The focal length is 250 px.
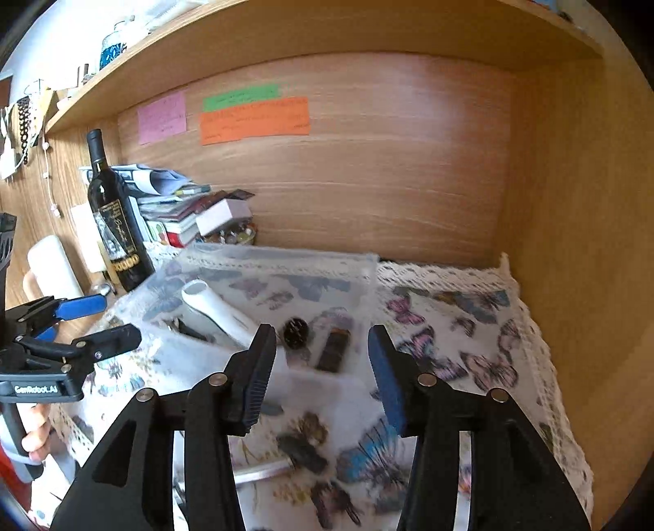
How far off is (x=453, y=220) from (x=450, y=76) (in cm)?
23.1

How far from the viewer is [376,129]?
1.048 feet

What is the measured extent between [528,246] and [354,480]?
0.322 m

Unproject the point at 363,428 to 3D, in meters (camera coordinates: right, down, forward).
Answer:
(0.036, 0.134, 0.183)

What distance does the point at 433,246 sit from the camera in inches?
15.64

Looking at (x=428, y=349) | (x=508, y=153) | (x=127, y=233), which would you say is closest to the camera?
(x=428, y=349)

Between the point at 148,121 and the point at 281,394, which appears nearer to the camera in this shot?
the point at 281,394

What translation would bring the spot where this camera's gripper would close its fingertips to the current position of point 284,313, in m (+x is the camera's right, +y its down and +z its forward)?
(-0.047, 0.016, 0.178)

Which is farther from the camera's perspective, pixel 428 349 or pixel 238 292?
pixel 238 292

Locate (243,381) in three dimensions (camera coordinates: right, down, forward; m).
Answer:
(-0.025, 0.036, 0.074)

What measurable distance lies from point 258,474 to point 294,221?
0.376 meters

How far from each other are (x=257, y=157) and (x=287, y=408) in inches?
14.51

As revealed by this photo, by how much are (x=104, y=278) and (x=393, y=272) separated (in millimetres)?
574

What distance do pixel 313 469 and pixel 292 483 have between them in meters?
0.021

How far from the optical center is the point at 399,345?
0.829 feet

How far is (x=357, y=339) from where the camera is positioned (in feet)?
0.880

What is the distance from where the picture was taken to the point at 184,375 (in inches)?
8.77

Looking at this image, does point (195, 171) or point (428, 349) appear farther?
point (195, 171)

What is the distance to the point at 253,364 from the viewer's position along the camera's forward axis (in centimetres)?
8.2

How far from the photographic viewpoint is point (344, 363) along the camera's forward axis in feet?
0.780

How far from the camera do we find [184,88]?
0.317 meters

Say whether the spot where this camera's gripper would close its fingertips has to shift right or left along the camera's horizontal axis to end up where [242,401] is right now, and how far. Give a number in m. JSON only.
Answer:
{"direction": "left", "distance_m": 0.025}

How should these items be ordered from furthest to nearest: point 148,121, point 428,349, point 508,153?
1. point 148,121
2. point 508,153
3. point 428,349

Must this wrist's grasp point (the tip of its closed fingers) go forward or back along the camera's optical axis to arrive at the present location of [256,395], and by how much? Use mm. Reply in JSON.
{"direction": "back", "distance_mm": 55}

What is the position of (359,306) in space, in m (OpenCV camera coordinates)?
(0.048, 0.045, 0.313)

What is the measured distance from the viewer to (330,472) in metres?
0.150

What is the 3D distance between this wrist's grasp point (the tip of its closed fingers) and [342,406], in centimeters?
11.2
